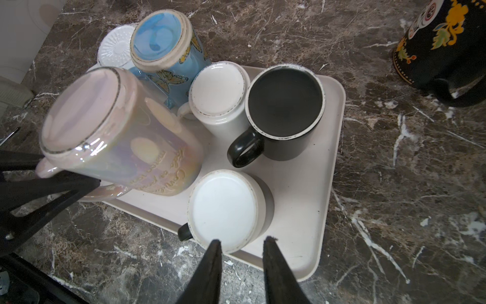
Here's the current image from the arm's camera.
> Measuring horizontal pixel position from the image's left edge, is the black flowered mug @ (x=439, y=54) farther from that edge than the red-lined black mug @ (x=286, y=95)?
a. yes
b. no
a. yes
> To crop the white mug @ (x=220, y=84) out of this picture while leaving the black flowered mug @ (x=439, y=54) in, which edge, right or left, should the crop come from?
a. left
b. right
a. left
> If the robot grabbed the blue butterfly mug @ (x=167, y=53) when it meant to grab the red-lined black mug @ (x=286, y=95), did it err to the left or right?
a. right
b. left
b. left
